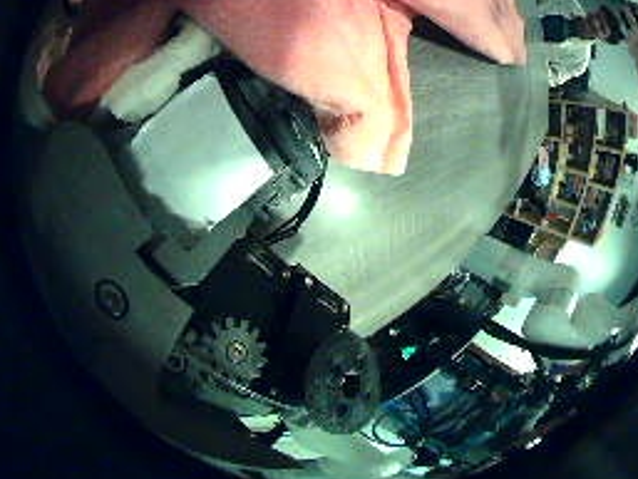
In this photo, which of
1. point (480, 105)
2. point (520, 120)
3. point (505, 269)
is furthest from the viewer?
point (505, 269)

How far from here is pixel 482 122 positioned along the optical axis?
117 mm

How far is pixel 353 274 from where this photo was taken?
5.86 inches

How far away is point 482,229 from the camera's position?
0.229 metres

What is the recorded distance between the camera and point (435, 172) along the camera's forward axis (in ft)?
0.407

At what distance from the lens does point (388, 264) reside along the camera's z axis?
16.0 centimetres

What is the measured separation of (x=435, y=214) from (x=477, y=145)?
8.8 cm

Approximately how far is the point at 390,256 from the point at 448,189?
79 millimetres

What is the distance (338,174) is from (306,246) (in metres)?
0.047

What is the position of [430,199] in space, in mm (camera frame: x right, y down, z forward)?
(92, -27, 139)

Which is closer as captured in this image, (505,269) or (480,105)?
(480,105)

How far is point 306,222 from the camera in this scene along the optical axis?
0.356ft

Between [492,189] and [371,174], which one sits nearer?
[371,174]

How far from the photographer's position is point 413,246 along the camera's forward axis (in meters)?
0.162

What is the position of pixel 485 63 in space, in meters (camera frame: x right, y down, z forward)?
(0.164, -0.153, 0.078)

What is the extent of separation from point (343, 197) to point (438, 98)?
3.96 inches

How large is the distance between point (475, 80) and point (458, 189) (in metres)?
0.110

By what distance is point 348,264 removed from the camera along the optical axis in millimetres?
140

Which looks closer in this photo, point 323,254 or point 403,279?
point 323,254

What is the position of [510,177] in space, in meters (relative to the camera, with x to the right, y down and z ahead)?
(0.317, -0.067, 0.205)

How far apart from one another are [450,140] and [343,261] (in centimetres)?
12.8

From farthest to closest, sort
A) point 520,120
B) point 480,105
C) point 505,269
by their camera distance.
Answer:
point 505,269
point 520,120
point 480,105

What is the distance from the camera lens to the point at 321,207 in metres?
0.106
